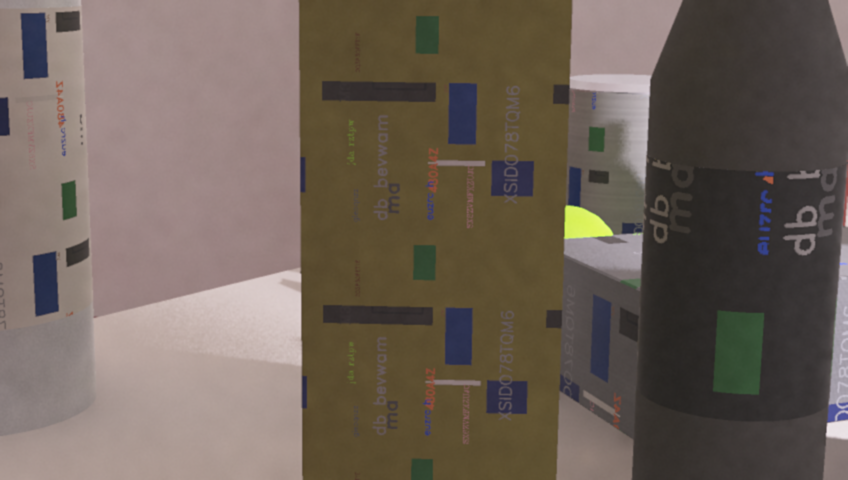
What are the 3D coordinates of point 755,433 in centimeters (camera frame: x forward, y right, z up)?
(39.5, 9.9, -5.8)

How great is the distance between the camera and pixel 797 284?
1.272ft

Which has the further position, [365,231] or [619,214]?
[619,214]

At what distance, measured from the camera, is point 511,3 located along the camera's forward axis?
326 mm

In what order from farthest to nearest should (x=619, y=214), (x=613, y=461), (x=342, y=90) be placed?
1. (x=619, y=214)
2. (x=613, y=461)
3. (x=342, y=90)

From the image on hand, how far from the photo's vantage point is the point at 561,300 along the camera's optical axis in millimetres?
340

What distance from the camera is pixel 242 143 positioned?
3.993 metres

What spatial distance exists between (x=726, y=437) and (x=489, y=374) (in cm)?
9.3

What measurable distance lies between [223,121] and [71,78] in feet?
11.620

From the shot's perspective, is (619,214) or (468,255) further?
(619,214)

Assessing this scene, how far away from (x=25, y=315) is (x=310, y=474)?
18.0 centimetres

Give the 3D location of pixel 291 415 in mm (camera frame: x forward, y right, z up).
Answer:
(515, -51, -68)

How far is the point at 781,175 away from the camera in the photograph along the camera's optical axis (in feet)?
1.245

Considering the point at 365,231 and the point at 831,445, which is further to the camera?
the point at 831,445

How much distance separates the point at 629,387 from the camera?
49.2 cm

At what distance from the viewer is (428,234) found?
33.8cm

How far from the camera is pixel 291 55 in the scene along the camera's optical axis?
12.830 ft

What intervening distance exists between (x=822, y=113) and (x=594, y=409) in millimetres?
179

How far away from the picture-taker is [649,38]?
3.710 metres

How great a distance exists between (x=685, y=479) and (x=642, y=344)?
43 mm

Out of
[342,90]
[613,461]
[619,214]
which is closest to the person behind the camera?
[342,90]

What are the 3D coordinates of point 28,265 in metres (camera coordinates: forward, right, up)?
(0.484, -0.144, -0.009)

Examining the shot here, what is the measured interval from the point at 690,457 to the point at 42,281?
0.243 metres
